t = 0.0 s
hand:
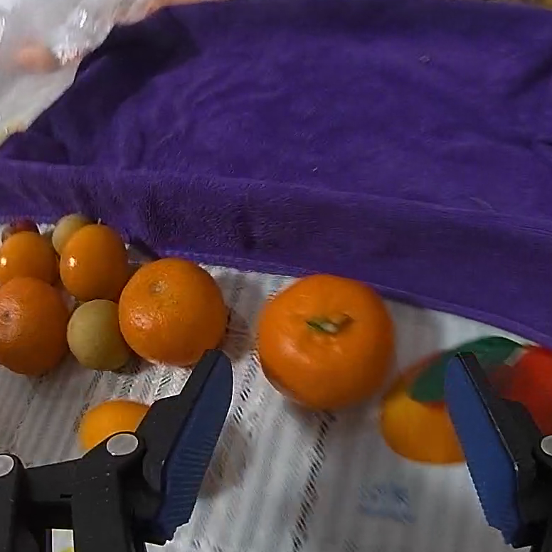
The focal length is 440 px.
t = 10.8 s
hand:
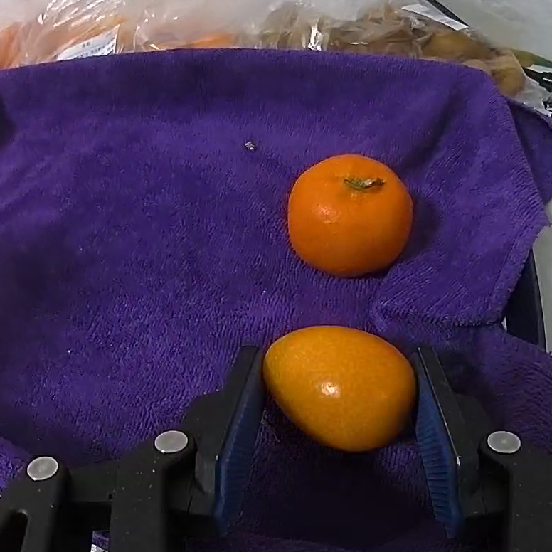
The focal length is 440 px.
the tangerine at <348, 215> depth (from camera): 0.133m
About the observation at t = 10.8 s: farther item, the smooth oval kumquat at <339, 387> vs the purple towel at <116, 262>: the purple towel
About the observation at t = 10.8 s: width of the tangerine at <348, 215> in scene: 0.041m
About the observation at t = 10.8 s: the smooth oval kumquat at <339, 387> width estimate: 0.040m
